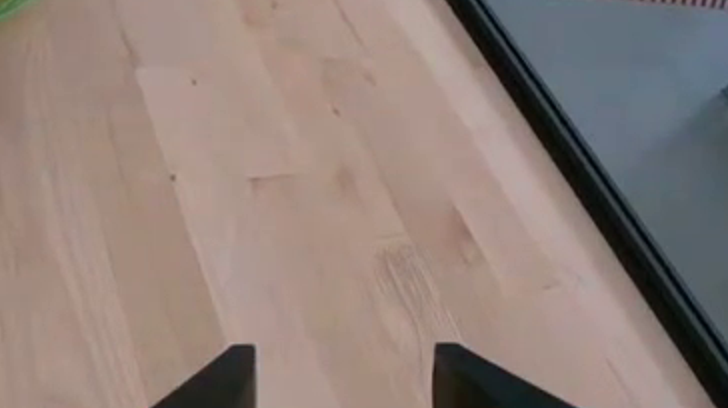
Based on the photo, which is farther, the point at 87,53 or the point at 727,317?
the point at 727,317

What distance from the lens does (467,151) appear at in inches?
19.40

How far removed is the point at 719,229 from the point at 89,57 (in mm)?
2159

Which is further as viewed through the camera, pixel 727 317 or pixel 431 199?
pixel 727 317

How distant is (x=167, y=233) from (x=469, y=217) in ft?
0.674

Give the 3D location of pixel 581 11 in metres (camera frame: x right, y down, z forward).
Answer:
(0.806, -0.722, 2.644)

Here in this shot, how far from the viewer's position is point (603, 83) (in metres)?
2.401

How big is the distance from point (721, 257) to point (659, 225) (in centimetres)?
21.2

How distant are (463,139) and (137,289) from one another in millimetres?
274

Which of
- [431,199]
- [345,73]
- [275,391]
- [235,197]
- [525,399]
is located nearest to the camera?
[525,399]

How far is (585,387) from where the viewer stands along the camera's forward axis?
40.2 cm

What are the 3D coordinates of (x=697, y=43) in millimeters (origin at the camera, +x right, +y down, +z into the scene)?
(1314, -634, 2840)

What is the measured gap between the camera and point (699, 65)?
8.980ft

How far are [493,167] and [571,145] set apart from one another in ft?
0.228

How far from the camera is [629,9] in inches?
110.31

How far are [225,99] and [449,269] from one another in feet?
0.596

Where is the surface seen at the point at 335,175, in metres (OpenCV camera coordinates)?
(-0.020, -0.018, 0.425)

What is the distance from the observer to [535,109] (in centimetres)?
54.3

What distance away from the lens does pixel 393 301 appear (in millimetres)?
383

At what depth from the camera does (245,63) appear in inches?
17.97

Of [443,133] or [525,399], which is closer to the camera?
[525,399]

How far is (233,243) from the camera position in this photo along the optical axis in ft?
1.188

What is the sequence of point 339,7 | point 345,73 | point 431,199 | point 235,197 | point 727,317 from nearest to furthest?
point 235,197
point 431,199
point 345,73
point 339,7
point 727,317
